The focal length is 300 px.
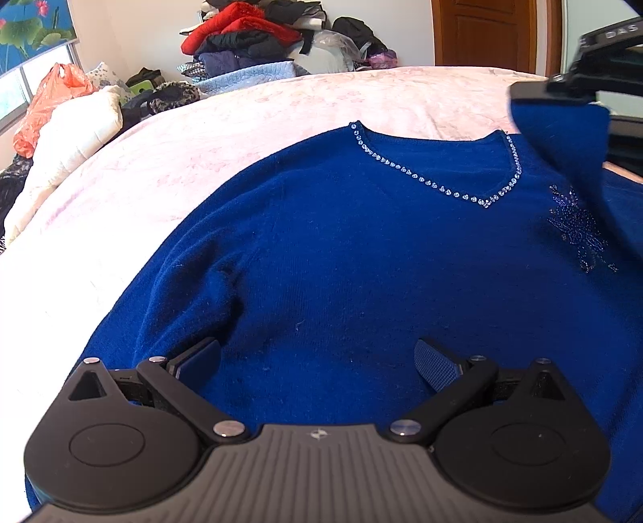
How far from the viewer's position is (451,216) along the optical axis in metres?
0.209

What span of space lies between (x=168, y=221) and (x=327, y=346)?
0.209 meters

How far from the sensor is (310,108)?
0.419 metres

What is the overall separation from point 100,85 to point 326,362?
2.344 meters

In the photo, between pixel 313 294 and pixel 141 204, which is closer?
pixel 313 294

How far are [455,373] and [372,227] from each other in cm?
13.7

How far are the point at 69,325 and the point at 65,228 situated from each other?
21.7 cm

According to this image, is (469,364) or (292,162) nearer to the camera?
(469,364)

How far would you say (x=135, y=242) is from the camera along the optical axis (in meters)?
0.257

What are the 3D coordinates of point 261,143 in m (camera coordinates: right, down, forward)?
(-0.071, -0.156, 0.349)

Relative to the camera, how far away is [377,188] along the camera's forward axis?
24.3cm

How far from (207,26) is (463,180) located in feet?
5.866

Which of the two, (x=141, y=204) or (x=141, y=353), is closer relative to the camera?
(x=141, y=353)

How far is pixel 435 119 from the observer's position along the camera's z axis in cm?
33.6

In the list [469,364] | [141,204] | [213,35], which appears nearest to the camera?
[469,364]

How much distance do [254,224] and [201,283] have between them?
0.068 meters

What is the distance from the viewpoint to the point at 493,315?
14.9cm

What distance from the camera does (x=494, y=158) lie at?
25.6cm

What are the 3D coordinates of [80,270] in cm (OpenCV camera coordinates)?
(-25.3, 0.2, 24.6)

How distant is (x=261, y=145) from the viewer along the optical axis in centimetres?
34.7

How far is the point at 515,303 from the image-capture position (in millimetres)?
150

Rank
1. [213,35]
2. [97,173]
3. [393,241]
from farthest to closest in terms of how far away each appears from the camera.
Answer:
1. [213,35]
2. [97,173]
3. [393,241]

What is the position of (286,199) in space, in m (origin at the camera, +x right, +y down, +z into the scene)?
(-0.027, -0.058, 0.250)
